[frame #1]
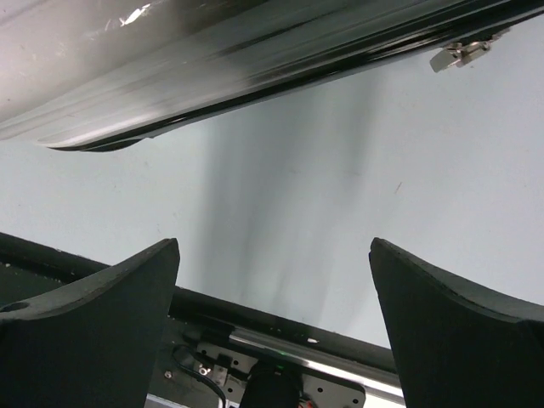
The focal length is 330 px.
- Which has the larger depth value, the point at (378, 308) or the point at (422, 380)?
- The point at (378, 308).
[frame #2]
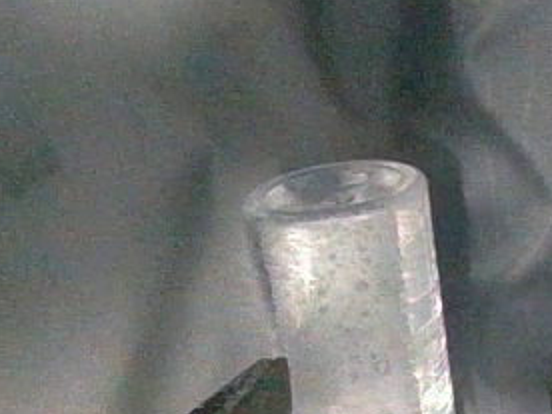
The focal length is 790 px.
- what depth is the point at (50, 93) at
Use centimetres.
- 15.2 centimetres.
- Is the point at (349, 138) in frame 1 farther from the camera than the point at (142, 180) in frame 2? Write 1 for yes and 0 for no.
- 1
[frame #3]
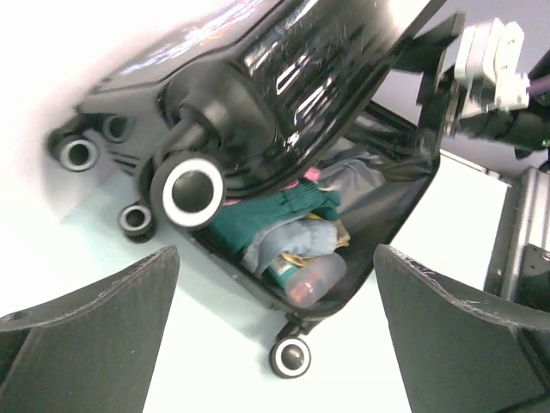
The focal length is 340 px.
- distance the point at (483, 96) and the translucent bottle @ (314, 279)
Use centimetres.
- 30.4 centimetres.
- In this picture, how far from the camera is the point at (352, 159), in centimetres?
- 67.6 centimetres.
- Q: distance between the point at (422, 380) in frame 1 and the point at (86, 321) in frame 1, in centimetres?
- 9.3 centimetres.
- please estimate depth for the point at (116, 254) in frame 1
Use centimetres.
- 41.5 centimetres.
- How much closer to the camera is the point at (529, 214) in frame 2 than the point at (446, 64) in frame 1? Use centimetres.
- 16.6 centimetres.
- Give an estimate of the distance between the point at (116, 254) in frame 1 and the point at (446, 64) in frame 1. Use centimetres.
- 41.5 centimetres.
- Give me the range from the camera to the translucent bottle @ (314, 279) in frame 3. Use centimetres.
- 48.2 centimetres.
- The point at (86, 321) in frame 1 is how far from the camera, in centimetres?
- 7.8 centimetres.
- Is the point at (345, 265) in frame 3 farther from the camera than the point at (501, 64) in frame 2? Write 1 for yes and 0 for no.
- 1
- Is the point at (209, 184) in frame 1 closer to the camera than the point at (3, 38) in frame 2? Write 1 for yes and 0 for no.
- 0
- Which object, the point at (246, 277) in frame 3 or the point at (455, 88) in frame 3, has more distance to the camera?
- The point at (246, 277) in frame 3.
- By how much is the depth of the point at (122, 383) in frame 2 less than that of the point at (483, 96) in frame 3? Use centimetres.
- 12.3 centimetres.
